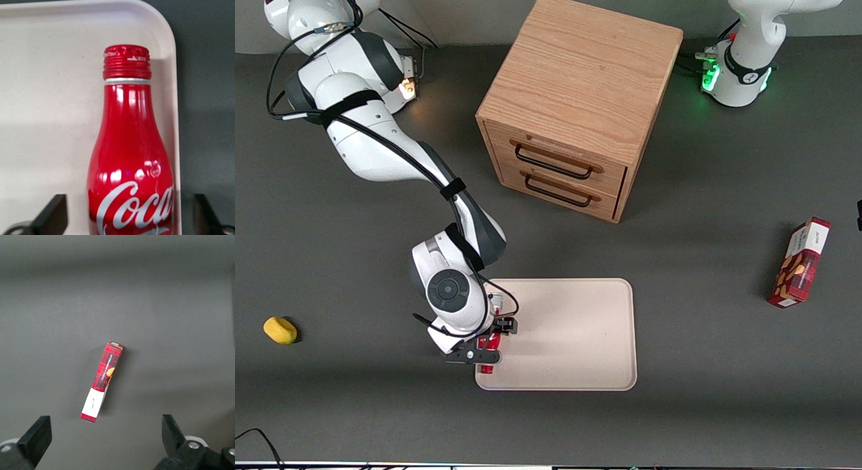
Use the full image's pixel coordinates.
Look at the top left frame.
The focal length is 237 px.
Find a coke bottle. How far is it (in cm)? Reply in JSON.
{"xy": [130, 156], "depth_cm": 12.8}
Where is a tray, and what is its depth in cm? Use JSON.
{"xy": [23, 95], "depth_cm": 17.3}
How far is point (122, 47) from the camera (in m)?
0.132
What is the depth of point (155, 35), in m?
0.170
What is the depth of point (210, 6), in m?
0.169
